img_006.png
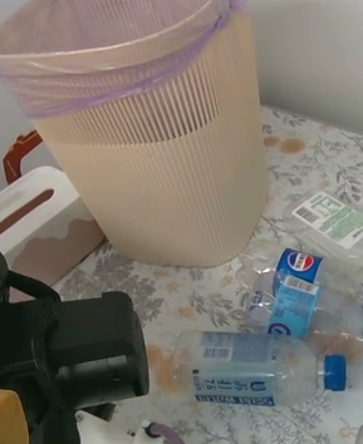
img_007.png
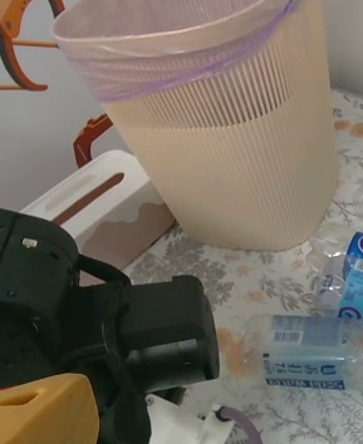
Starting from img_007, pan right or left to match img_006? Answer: Right.
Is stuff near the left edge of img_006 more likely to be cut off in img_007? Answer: No.
